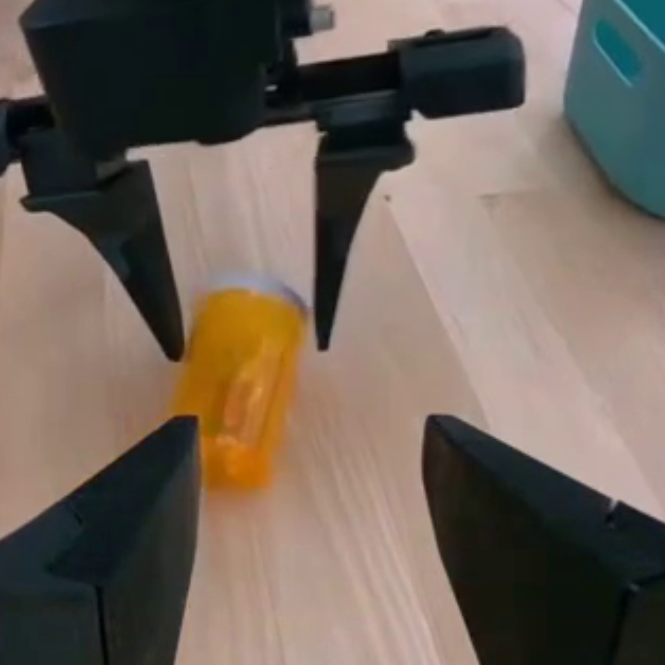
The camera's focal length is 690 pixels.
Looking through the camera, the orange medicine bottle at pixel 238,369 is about 9.2 inches away.
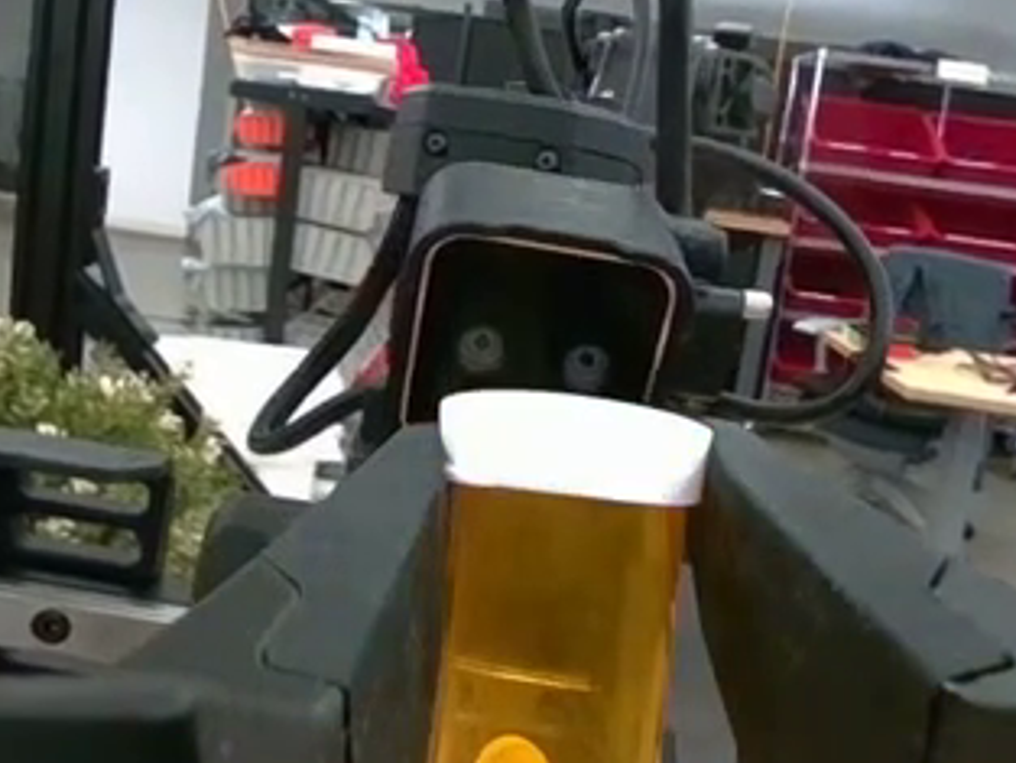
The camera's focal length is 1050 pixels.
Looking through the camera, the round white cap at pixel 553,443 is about 3.9 inches away.
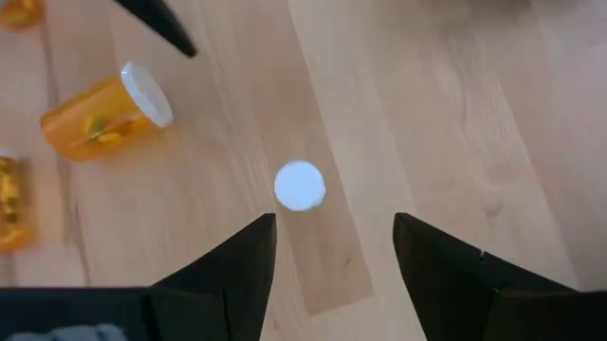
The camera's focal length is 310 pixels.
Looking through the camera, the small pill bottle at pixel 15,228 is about 8.2 inches away.
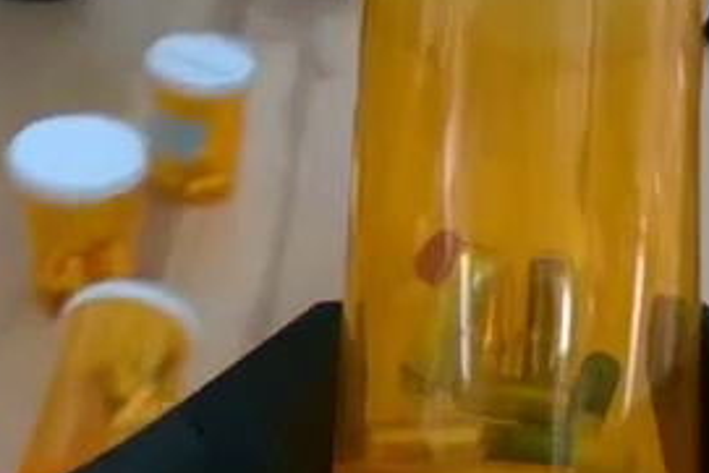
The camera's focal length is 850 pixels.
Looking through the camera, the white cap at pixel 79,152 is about 11.6 inches away.
